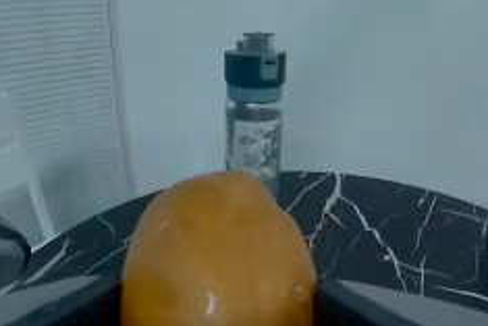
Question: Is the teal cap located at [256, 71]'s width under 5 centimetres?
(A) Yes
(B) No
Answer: B

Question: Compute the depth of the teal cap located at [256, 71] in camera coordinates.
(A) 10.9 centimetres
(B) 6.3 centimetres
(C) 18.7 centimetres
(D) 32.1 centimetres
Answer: D

